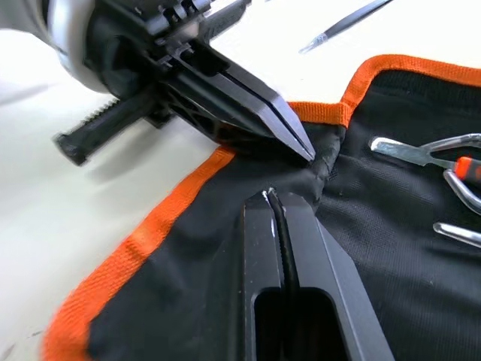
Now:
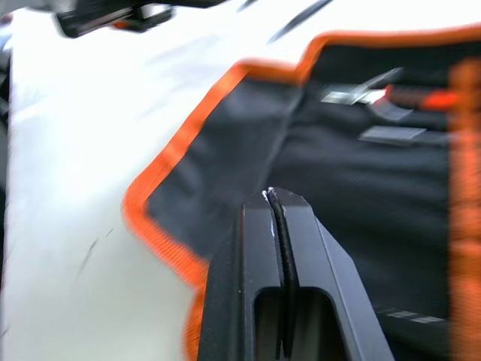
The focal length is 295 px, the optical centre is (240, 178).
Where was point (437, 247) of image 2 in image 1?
out of view
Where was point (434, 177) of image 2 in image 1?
out of view
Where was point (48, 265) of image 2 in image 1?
out of view
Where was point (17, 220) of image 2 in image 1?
out of view
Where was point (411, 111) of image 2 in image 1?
out of view
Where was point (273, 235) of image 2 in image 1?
on the gripper
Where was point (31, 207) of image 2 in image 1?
out of view
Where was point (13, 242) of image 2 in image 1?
out of view
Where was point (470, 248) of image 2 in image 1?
out of view
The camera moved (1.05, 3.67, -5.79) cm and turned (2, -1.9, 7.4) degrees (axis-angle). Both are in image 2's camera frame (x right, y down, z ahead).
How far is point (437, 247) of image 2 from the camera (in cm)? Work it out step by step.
Same point in image 1: out of view, so can't triangulate
Estimated depth: about 10.9 cm
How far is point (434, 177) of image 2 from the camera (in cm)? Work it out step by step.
Same point in image 1: out of view, so can't triangulate
Estimated depth: about 12.6 cm
